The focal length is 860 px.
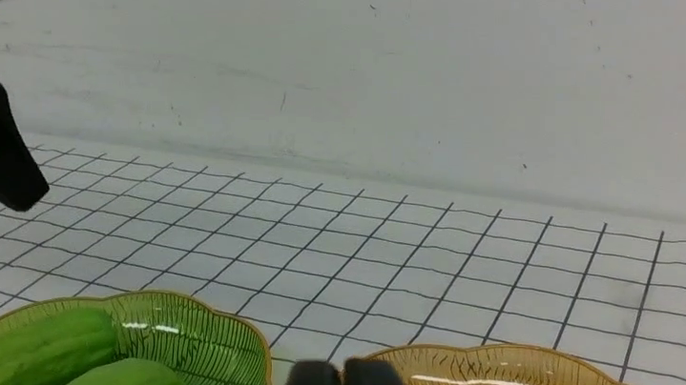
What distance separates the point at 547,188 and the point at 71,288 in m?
0.449

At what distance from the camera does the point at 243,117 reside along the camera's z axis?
0.953 meters

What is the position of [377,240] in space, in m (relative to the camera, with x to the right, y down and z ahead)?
(0.031, 0.044, 0.793)

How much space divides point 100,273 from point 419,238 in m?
0.287

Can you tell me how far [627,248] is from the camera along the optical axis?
2.488ft

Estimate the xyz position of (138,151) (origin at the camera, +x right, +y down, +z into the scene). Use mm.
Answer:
(-244, -48, 1026)

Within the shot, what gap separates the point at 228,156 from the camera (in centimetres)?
98.4

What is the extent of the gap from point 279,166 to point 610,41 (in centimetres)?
37.7

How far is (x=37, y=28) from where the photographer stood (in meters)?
1.018

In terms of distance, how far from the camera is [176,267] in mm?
762

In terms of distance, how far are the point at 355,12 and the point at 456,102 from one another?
0.132m

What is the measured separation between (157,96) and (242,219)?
0.232 m

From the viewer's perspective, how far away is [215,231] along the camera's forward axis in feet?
2.701

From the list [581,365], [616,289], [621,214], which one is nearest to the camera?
[581,365]

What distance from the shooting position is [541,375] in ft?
1.755

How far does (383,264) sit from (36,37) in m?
0.545

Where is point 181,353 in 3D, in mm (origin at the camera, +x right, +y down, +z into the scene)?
(-114, 114, 606)

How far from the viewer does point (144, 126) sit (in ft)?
3.335

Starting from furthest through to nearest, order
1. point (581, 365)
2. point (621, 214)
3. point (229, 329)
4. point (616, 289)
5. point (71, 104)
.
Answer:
1. point (71, 104)
2. point (621, 214)
3. point (616, 289)
4. point (229, 329)
5. point (581, 365)

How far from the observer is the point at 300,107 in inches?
36.13

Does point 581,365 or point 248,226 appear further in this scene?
point 248,226

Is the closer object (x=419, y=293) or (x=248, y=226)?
(x=419, y=293)
